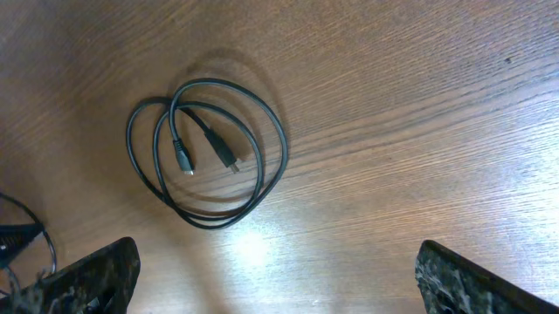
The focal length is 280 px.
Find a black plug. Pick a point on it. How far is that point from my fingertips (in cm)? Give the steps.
Where the fingertips would meet: at (276, 259), depth ≈ 9.5 cm
Black plug: at (222, 149), depth ≈ 28.6 cm
Forward = object depth − fingertip depth = 28.6 − 9.5 = 19.1 cm
Right of the fingertips ≈ -5.5 cm
Down from the fingertips ≈ -4.1 cm
Straight-line distance = √(forward² + right² + down²) = √(19.1² + (-5.5)² + (-4.1)²) = 20.3 cm
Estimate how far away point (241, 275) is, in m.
0.38
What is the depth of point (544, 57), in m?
0.18
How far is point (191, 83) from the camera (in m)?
0.27
